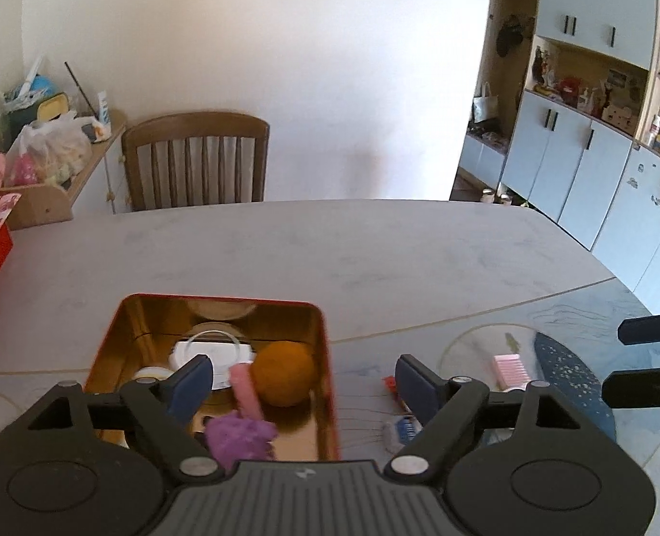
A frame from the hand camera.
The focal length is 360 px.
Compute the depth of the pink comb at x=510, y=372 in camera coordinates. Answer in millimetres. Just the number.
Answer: 338
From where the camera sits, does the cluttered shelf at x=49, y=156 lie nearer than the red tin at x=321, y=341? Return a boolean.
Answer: false
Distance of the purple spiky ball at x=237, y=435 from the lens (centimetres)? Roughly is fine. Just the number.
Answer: 21
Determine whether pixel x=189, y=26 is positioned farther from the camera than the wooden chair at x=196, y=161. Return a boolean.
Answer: false
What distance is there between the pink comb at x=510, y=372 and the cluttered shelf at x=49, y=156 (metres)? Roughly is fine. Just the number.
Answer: 0.77
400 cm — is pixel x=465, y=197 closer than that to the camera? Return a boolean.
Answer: true
